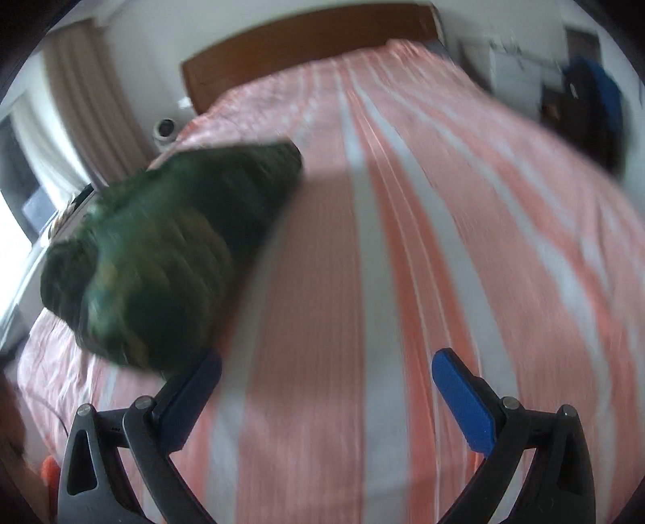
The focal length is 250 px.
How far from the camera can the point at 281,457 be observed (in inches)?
4.93

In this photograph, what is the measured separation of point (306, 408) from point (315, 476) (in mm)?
47

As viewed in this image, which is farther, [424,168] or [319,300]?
[424,168]

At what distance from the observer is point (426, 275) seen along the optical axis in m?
0.189

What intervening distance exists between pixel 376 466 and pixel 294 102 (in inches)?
44.74

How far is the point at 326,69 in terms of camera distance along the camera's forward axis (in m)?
1.019

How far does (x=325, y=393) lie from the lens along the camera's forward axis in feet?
0.493

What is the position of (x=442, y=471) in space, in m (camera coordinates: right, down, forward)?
(0.070, 0.116, 0.101)

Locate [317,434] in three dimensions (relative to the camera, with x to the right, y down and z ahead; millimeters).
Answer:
(-5, 99, 133)

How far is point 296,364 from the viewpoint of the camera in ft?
0.557

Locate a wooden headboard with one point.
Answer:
(306, 44)

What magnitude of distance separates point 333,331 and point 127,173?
7.920 ft

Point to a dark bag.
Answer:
[588,109]

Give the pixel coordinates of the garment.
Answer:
(169, 262)

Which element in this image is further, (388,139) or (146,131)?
(146,131)

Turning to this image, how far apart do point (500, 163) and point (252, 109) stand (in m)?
1.070

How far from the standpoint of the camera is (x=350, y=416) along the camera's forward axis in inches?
5.36

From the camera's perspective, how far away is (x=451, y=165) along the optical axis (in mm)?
287

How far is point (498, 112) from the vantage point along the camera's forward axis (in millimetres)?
419

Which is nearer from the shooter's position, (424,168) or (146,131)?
(424,168)
